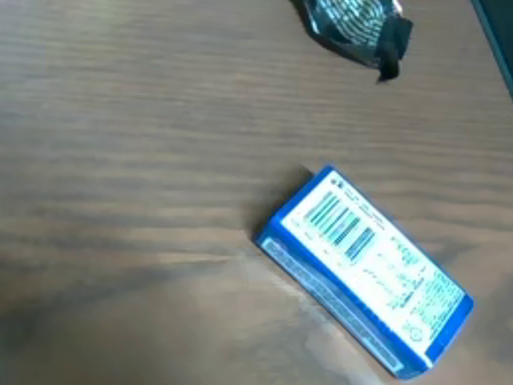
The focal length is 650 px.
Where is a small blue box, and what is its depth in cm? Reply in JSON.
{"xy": [329, 239], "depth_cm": 22.7}
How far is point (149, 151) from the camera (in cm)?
24.2
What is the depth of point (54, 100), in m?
0.237
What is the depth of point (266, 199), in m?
0.252
